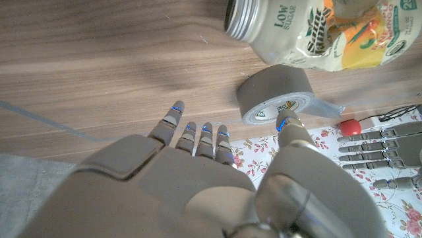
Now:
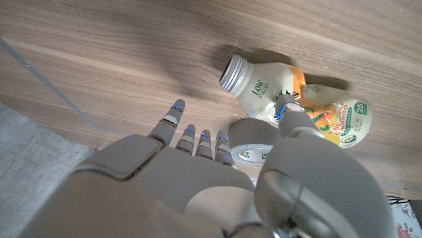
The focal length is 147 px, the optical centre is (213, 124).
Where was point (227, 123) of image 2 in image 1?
[234, 88]
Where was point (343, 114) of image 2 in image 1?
[389, 17]
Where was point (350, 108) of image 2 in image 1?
[396, 6]
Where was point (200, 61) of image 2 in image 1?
[191, 13]
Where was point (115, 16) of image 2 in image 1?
out of view
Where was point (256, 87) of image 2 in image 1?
[278, 17]
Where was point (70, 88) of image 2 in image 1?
[50, 108]
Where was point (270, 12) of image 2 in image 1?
out of view
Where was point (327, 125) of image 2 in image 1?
[371, 39]
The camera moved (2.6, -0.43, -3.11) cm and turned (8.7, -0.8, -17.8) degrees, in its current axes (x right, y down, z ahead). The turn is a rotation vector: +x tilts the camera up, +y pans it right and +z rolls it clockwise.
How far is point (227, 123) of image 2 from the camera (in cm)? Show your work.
Same point in image 1: (234, 88)
Lens distortion: small
With the camera's turn undone = (234, 88) rotated by (-8.7, 0.8, 17.8) degrees = (242, 119)
Shift in x = 242 − 227 = 15 px
Pixels from centre = 242 − 213 = 29 px
Depth = (focal length × move right − pixels from centre × move ahead) / shift = (147 × 2.6 − 29 × (-3.11)) / 15 = (382.2 − (-90.19)) / 15 = 472.39 / 15 = 31.5 cm
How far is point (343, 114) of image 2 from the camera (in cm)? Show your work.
Same point in image 1: (389, 17)
Lens distortion: small, but non-square pixels can throw off triangulation
Depth ≈ 17.5 cm
